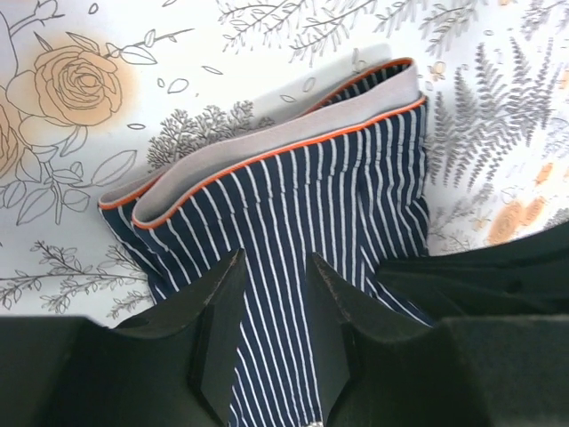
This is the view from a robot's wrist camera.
depth reading for pixel <516, 213>:
30.8 centimeters
camera range to pixel <32, 116>:
11.6 centimeters
depth reading for pixel <186, 318>:
7.7 centimeters
distance from camera to pixel <232, 54>:
13.8 centimeters
true distance pixel <32, 116> to pixel <516, 213>:
35.4 centimeters
range pixel <66, 19> to pixel <186, 318>:
10.3 centimeters
pixel <495, 131> z distance from camera:
24.2 centimeters
camera-to-pixel <467, 382> distance:
3.0 centimeters
